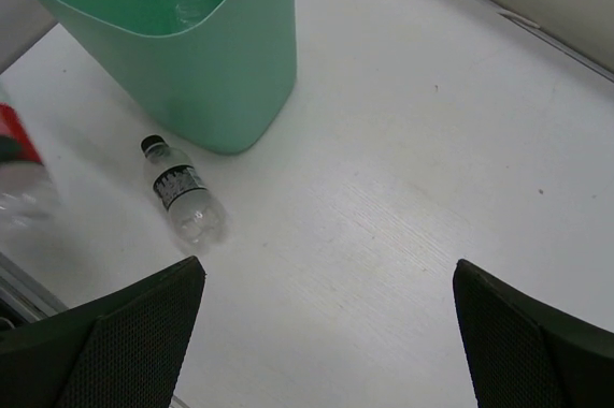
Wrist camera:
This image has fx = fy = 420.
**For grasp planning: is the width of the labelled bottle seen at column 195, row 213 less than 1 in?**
no

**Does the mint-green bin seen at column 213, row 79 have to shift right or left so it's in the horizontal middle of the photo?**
right

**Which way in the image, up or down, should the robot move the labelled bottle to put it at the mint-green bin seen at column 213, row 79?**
up

